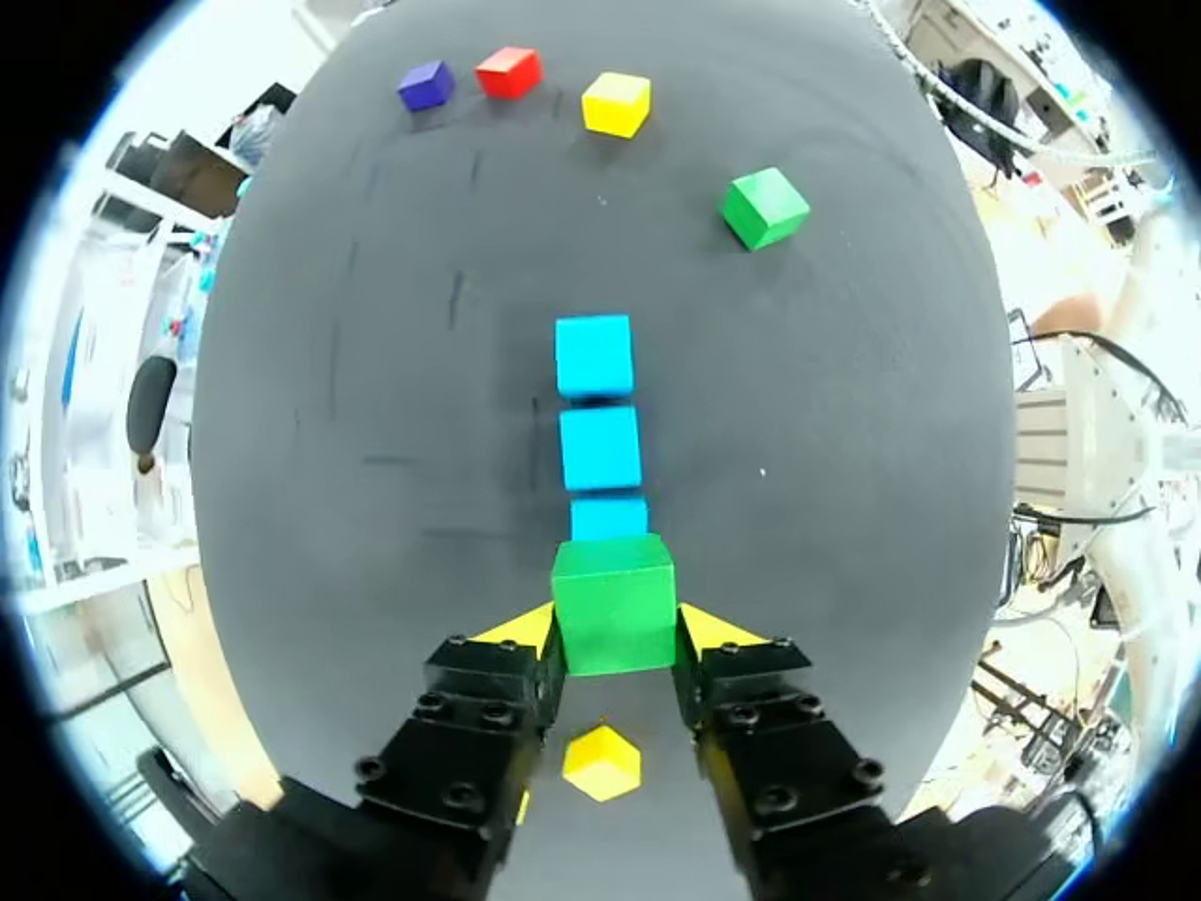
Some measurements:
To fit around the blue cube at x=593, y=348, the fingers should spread 3.0 centimeters.
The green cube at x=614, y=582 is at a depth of 9.3 centimeters.
